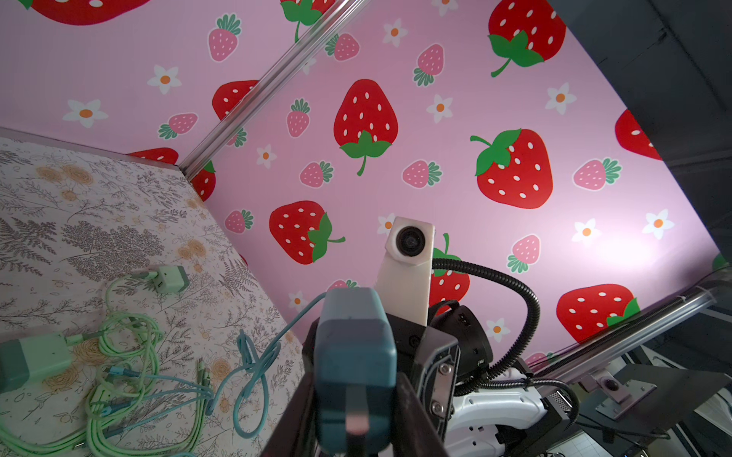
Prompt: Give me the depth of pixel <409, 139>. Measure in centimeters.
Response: The depth is 65.9 cm.

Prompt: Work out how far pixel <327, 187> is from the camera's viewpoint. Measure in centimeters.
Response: 70.8 cm from the camera.

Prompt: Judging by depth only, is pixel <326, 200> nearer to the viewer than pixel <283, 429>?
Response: no

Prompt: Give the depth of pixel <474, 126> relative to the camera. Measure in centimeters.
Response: Its depth is about 62.9 cm.

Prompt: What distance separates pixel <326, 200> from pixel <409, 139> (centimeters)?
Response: It comes to 26.5 cm.

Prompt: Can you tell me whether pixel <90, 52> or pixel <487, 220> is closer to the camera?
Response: Pixel <90, 52> is closer to the camera.

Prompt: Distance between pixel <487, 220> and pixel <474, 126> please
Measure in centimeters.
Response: Looks like 22.1 cm.

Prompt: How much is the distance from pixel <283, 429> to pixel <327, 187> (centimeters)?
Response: Roughly 66.9 cm in a straight line.

